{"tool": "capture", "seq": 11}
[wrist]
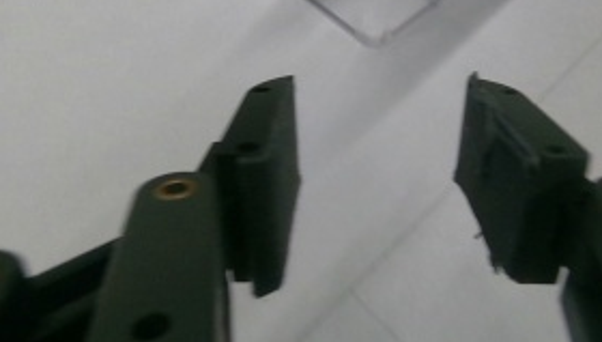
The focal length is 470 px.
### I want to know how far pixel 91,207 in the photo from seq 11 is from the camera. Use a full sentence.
The distance between the lens and pixel 91,207 in the photo from seq 11 is 17.6cm.

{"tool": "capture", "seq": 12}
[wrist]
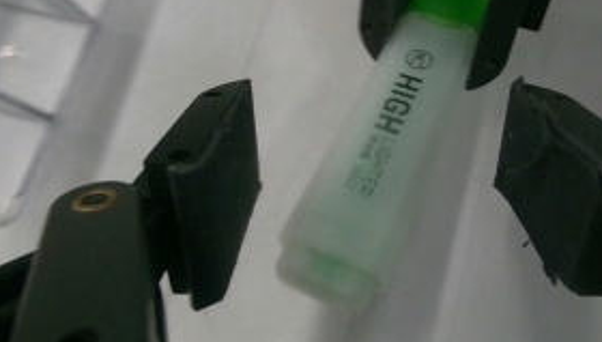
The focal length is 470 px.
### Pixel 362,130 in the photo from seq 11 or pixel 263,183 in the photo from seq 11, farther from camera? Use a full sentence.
Of pixel 362,130 in the photo from seq 11 and pixel 263,183 in the photo from seq 11, the one with the larger depth is pixel 362,130 in the photo from seq 11.

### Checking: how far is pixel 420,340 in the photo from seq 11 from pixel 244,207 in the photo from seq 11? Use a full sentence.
Pixel 420,340 in the photo from seq 11 and pixel 244,207 in the photo from seq 11 sit about 9.1cm from each other.

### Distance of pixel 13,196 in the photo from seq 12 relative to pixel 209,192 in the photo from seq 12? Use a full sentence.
In the real scene, pixel 209,192 in the photo from seq 12 and pixel 13,196 in the photo from seq 12 are separated by 13.2cm, point to point.

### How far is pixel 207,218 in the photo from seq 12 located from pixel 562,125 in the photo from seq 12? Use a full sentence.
The distance separating pixel 207,218 in the photo from seq 12 and pixel 562,125 in the photo from seq 12 is roughly 6.7cm.

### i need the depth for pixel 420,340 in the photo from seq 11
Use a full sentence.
The distance from the camera to pixel 420,340 in the photo from seq 11 comes out to 14.6cm.

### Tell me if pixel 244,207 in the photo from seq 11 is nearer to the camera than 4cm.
no

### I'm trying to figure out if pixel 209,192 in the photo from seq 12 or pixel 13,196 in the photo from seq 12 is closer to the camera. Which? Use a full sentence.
Comparing pixel 209,192 in the photo from seq 12 and pixel 13,196 in the photo from seq 12, the smaller distance from the camera belongs to pixel 209,192 in the photo from seq 12.

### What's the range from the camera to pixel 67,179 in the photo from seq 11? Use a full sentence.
Seen from the camera, pixel 67,179 in the photo from seq 11 lies at a depth of 18.2cm.

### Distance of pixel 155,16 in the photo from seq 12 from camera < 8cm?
no

